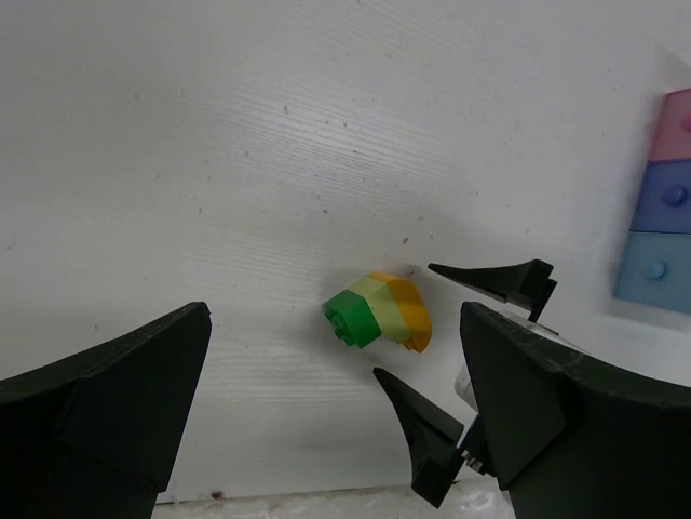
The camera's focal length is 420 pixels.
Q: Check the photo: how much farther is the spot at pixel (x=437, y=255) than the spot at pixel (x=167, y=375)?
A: 9.0 inches
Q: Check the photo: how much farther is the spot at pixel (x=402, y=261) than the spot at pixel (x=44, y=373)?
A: 9.8 inches
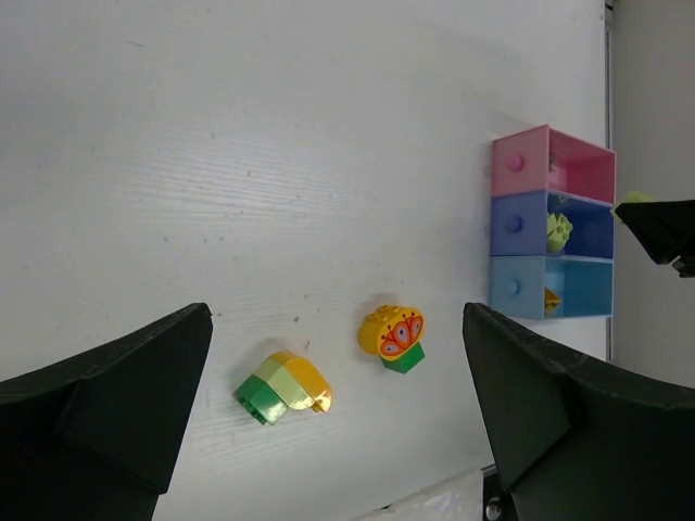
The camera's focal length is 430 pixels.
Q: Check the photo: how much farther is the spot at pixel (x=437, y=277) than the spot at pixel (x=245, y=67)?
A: 4.9 inches
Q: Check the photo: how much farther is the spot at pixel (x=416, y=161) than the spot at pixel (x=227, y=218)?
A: 4.5 inches
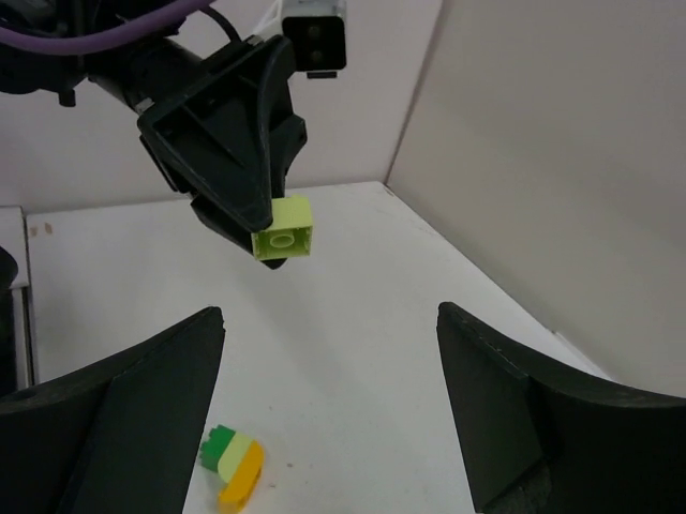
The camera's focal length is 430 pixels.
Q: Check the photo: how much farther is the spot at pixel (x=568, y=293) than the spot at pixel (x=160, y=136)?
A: 18.9 inches
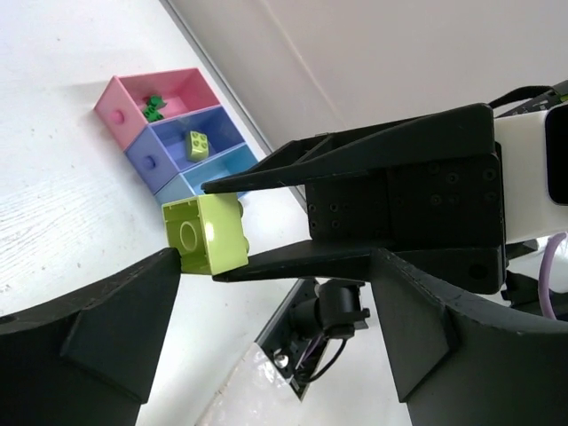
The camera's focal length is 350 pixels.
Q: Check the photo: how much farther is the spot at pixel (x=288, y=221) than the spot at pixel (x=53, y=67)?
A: 9.8 inches
